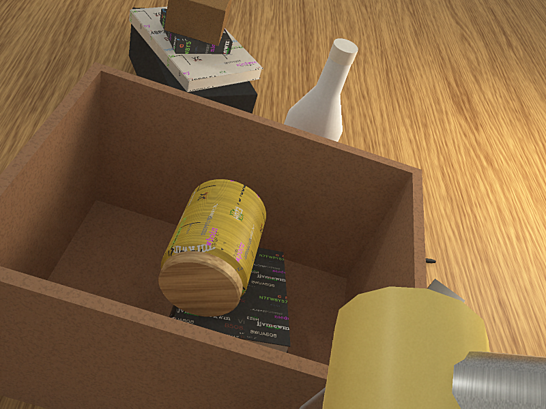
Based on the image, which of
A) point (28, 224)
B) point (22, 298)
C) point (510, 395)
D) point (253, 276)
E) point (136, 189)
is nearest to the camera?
point (510, 395)

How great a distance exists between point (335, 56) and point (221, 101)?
271mm

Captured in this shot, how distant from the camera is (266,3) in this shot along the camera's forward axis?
1.307 m

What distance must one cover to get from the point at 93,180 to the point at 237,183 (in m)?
0.239

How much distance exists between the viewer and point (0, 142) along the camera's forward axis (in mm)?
783

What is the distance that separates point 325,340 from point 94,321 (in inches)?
14.12

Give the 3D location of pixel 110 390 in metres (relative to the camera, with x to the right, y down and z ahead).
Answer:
(-0.151, 0.173, 0.497)

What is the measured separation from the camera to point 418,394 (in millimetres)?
261

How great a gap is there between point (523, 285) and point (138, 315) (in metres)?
0.687

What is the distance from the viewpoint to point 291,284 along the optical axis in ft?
2.436

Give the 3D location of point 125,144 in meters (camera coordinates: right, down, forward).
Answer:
(-0.186, -0.075, 0.672)

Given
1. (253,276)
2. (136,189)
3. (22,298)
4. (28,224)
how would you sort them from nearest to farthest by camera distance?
(22,298) → (28,224) → (253,276) → (136,189)

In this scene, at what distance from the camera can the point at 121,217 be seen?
0.744 metres

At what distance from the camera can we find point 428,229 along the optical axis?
0.900 meters

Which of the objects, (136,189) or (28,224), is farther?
(136,189)

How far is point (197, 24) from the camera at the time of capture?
32.34 inches

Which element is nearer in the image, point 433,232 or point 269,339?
point 269,339

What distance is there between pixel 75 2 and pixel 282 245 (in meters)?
0.713

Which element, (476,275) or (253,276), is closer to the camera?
(253,276)

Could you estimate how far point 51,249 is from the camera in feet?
2.063

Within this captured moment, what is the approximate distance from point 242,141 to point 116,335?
0.955 ft

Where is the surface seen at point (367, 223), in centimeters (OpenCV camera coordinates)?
(12.3, 2.5, 69.4)

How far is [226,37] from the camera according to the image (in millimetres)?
867
